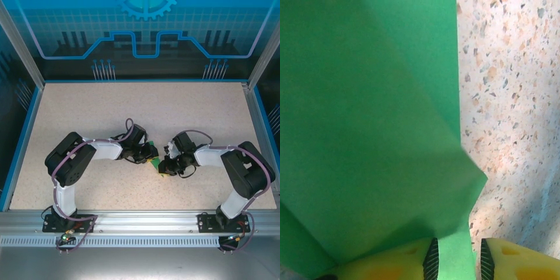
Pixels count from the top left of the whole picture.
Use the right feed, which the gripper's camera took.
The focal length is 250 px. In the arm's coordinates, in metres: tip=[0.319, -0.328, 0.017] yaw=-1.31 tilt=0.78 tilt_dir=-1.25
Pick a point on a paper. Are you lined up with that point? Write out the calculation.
Paper: pixel (364, 130)
Going straight down, the gripper lands at: (448, 240)
Error right in the image ≈ -0.025 m
Error up in the image ≈ 0.050 m
Image right, in the arm's axes = (cos(yaw), sin(yaw)) = (cos(-1.31), sin(-1.31)) = (0.258, -0.966)
Image up, in the arm's axes = (-sin(yaw), cos(yaw)) = (0.966, 0.258)
Move = error right × image right + error up × image up = -0.025 × (0.258, -0.966) + 0.050 × (0.966, 0.258) = (0.042, 0.037) m
New position = tip + move = (0.319, -0.328) + (0.042, 0.037) = (0.361, -0.291) m
Distance to move = √(0.042² + 0.037²) = 0.056 m
Lined up (within 0.02 m)? 0.056 ≥ 0.02, so no
